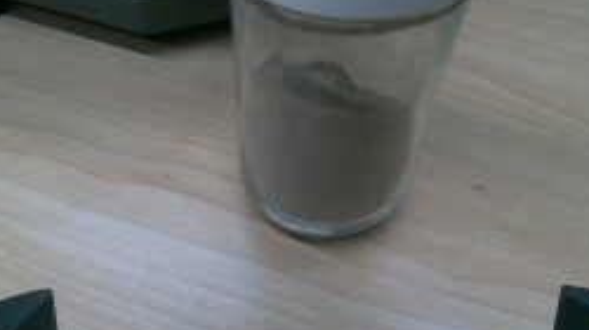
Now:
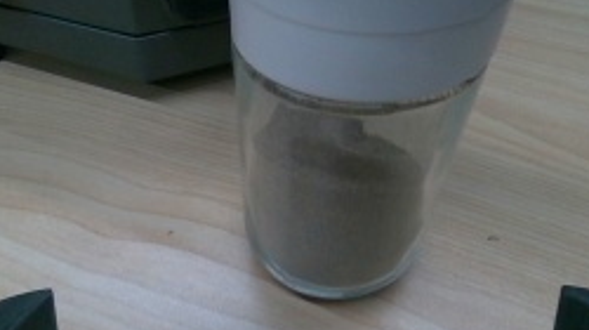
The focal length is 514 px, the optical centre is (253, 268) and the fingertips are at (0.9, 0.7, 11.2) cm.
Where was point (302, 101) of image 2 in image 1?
[296, 22]
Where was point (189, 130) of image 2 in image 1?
[187, 84]
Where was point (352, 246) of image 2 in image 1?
[341, 178]
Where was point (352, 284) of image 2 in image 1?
[341, 220]
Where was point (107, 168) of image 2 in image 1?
[106, 117]
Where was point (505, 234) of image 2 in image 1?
[490, 184]
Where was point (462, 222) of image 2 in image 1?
[450, 172]
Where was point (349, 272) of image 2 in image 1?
[339, 206]
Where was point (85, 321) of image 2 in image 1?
[83, 257]
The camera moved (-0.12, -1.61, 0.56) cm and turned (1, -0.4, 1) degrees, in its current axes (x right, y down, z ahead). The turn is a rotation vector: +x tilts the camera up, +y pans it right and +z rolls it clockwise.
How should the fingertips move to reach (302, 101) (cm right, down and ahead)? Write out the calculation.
Match in image 1: (296, 22)
Lens distortion: small
Without the rotation = (296, 22) rotated by (-1, 0.4, -1) degrees = (295, 32)
Parallax in y = 32 - 101 = -69 px
Pixels from centre = 32 - 268 = -236 px
Depth = (focal length * move down - pixels from centre * move ahead) / parallax = (514 * (-1.61) - (-236) * 0.56) / (-69) = (-827.54 - (-132.16)) / (-69) = -695.38 / (-69) = 10.1 cm
Right of the camera = (x - centre x) * depth / focal length = (302 - 253) * 10.1 / 514 = 1.0 cm
Down from the camera = (y - centre y) * depth / focal length = (101 - 268) * 10.1 / 514 = -3.3 cm
From the fingertips = (right, down, depth) - fingertips = (1.0, -3.3, 10.1) - (0.9, 0.7, 11.2) = (0.1, -4.0, -1.1) cm
Would the fingertips close on that exact spot? no
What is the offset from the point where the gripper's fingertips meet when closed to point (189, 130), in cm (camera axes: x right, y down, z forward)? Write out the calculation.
Match in image 1: (187, 84)
Lens distortion: small
Without the rotation = (187, 84) rotated by (-1, 0.4, -1) degrees = (188, 95)
Parallax in y = 95 - 130 = -35 px
Pixels from centre = 95 - 268 = -173 px
Depth = (focal length * move down - pixels from centre * move ahead) / parallax = (514 * (-1.61) - (-173) * 0.56) / (-35) = (-827.54 - (-96.88)) / (-35) = -730.66 / (-35) = 20.9 cm
Right of the camera = (x - centre x) * depth / focal length = (189 - 253) * 20.9 / 514 = -2.6 cm
Down from the camera = (y - centre y) * depth / focal length = (130 - 268) * 20.9 / 514 = -5.6 cm
From the fingertips = (right, down, depth) - fingertips = (-2.6, -5.6, 20.9) - (0.9, 0.7, 11.2) = (-3.5, -6.3, 9.7) cm
Would the fingertips close on that exact spot? no
